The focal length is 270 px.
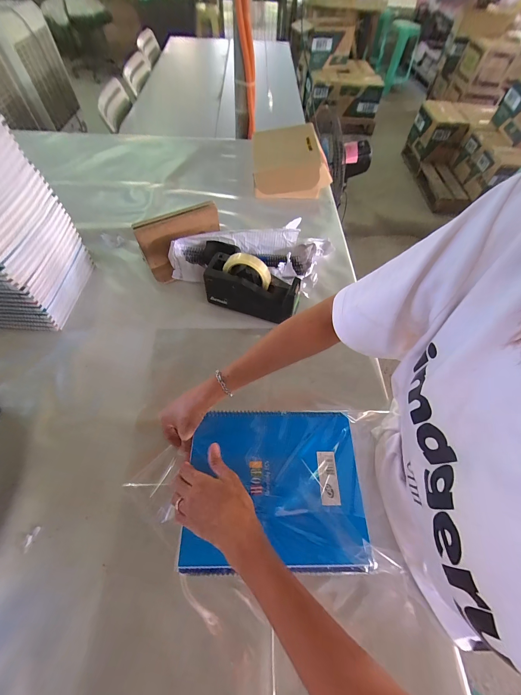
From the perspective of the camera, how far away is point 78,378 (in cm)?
51.7

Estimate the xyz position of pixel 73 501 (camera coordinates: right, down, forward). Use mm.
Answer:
(-284, 233, 416)

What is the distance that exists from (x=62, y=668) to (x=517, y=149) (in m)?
2.640

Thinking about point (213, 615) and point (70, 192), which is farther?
point (70, 192)

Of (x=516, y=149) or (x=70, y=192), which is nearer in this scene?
(x=70, y=192)

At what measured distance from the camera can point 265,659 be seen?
0.340 m

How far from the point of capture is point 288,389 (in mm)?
545

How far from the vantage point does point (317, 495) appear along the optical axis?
390 mm

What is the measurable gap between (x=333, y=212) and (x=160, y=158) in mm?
624

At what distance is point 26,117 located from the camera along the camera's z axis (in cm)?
126.3

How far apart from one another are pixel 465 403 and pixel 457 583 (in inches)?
5.63

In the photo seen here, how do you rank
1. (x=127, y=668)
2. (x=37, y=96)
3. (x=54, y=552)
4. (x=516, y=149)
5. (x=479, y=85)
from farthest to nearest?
(x=479, y=85), (x=516, y=149), (x=37, y=96), (x=54, y=552), (x=127, y=668)

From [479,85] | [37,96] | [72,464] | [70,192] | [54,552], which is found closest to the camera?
[54,552]

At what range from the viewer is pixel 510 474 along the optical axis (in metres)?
0.191

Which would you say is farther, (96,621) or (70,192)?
(70,192)

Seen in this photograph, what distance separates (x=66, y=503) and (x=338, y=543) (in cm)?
39.8

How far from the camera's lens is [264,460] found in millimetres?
415

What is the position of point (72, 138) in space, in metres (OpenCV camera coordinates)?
(-0.648, -0.720, 0.942)

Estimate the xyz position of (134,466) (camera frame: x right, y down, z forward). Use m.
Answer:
(-0.207, 0.197, 0.451)

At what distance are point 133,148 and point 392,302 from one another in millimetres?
1082

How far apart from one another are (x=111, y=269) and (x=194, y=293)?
0.717ft

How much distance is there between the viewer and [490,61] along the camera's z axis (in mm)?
1709

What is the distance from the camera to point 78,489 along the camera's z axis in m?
0.425
